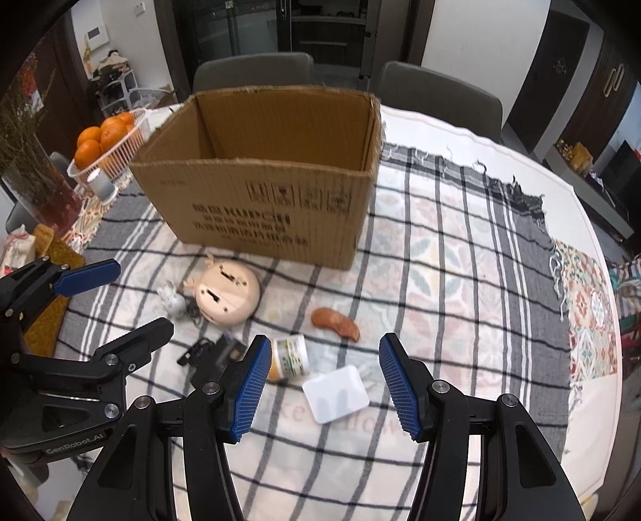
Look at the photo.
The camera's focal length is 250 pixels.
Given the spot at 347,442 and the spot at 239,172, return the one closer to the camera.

The spot at 239,172.

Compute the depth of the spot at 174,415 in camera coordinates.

6.2 centimeters.

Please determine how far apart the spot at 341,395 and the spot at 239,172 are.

20.7 centimeters.

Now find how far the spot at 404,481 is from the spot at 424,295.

21.9 centimeters.

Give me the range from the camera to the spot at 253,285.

24.9 centimeters.

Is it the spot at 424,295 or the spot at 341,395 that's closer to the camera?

The spot at 341,395.

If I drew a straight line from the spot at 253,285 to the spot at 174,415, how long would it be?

19.2 centimeters.

